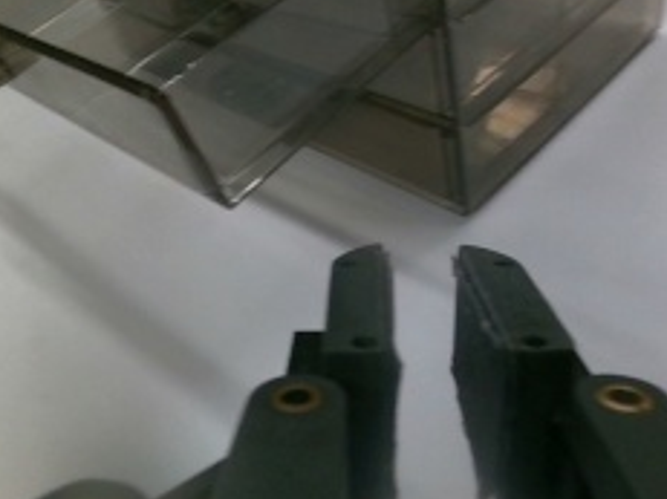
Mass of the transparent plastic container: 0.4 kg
In this image, which is closer: pixel x=630, y=15 or the point at pixel x=362, y=12? Answer in a sentence.
Of pixel x=630, y=15 and the point at pixel x=362, y=12, the one in front from the camera's view is the point at pixel x=362, y=12.
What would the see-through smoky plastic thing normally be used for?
It is normally used for holding and organising small items.
Order pixel x=293, y=12 and pixel x=151, y=301 by distance to the camera: which is closest? Answer in a sentence.
Of pixel x=293, y=12 and pixel x=151, y=301, nearest the camera position is pixel x=293, y=12.
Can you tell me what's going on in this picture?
Two dark gripper fingers point towards a smoky transparent plastic container with an open drawer-like section on a white surface.
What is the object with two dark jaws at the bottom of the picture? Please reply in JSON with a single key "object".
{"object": "gripper"}
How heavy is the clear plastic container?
0.4 kg
Tell me how far into the scene pixel x=541, y=229 sits, measured from the camera. Answer in a sentence.
Pixel x=541, y=229 lies at roughly 19.9 cm from the camera.
pixel x=73, y=376 further from lens than pixel x=573, y=385
Yes
